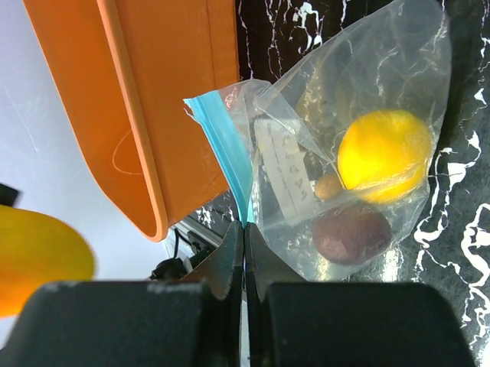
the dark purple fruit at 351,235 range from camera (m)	0.25
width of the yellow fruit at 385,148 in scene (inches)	3
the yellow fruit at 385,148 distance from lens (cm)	21
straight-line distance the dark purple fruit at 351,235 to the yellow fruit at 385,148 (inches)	3
